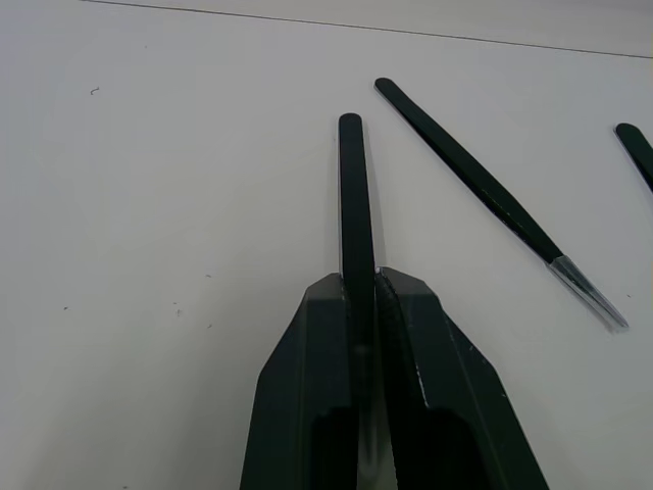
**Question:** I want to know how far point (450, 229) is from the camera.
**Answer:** Approximately 11.6 cm.

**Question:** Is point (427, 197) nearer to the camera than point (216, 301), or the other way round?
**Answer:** Going with point (216, 301).

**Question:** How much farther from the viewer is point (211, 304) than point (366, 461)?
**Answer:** Roughly 2.3 cm farther from the camera.

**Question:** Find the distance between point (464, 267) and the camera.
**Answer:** I'd say 10.8 cm.

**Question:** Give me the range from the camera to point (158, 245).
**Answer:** Point (158, 245) sits about 11.0 cm away.

